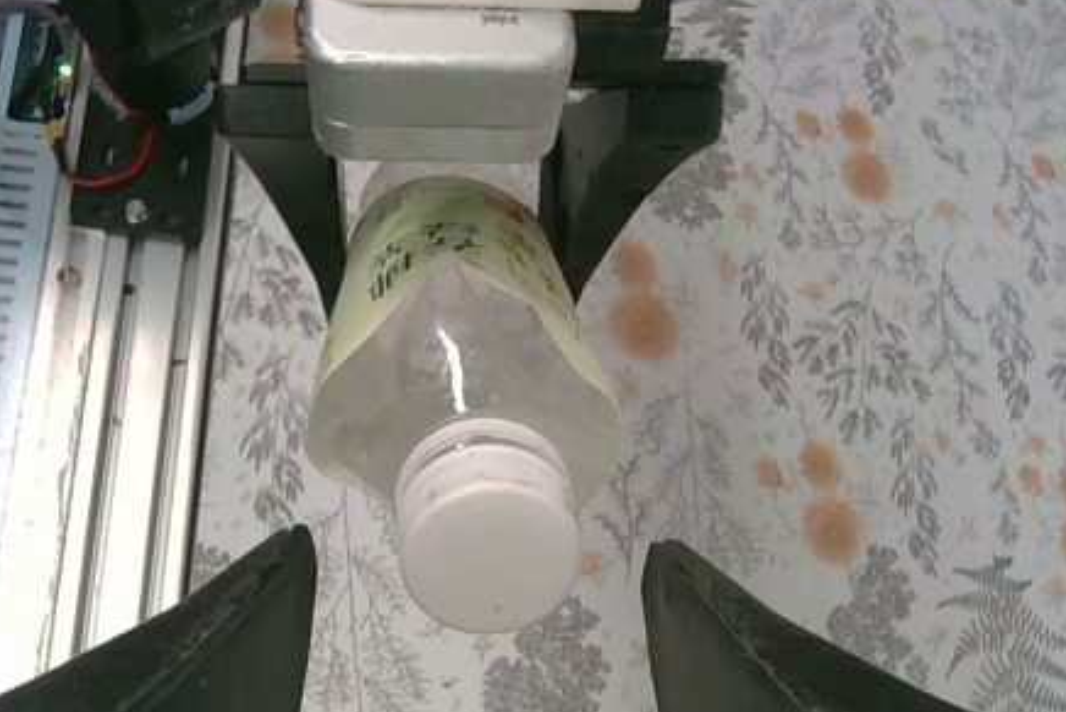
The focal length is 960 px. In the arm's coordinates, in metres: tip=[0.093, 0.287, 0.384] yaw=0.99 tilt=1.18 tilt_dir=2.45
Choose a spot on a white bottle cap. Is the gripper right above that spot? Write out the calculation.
White bottle cap: pixel (487, 541)
Spot straight below the gripper: (474, 559)
Error right in the image ≈ 0.002 m
Error up in the image ≈ 0.002 m
Image right, in the arm's axes = (cos(yaw), sin(yaw)) = (cos(0.99), sin(0.99)) = (0.549, 0.836)
Image up, in the arm's axes = (-sin(yaw), cos(yaw)) = (-0.836, 0.549)
Move = error right × image right + error up × image up = 0.002 × (0.549, 0.836) + 0.002 × (-0.836, 0.549) = (-0.001, 0.003) m
Goal = tip + move = (0.093, 0.287) + (-0.001, 0.003) = (0.092, 0.290) m
Length of the move = √((-0.001)² + 0.003²) = 0.003 m
Lined up (within 0.02 m)? 0.003 < 0.02, so yes
